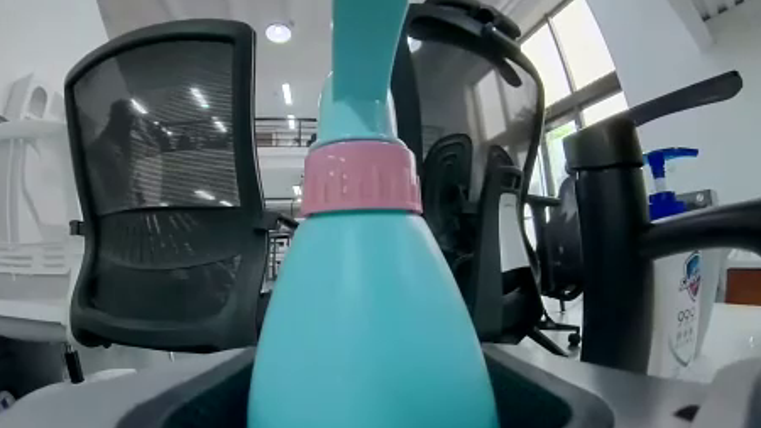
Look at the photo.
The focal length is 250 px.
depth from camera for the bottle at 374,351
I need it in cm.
6.8 centimetres

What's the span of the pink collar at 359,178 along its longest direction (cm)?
4.1 centimetres

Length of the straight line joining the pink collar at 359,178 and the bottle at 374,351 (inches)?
2.1 inches

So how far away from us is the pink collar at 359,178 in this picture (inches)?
3.3 inches

